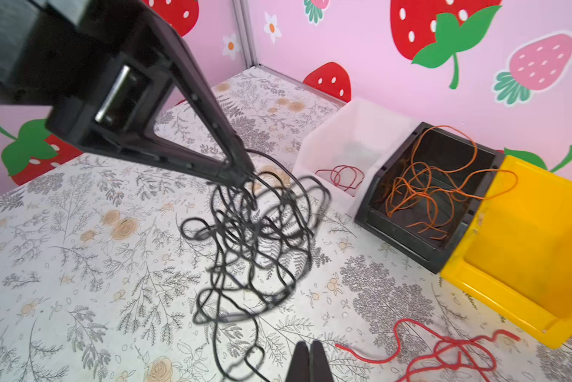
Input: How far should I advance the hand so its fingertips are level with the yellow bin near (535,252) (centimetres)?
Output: 21.4 centimetres more.
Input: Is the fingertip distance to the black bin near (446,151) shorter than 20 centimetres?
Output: No
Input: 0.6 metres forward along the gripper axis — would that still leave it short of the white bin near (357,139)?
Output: No
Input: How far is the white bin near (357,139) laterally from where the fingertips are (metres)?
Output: 0.098 metres right, approximately.
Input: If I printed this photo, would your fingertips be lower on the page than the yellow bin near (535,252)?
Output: Yes.
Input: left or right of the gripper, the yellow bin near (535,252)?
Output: The yellow bin near (535,252)? right.
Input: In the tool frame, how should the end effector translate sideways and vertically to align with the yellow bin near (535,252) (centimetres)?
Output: It's 30.8 centimetres right and 10.7 centimetres down in the gripper's frame.
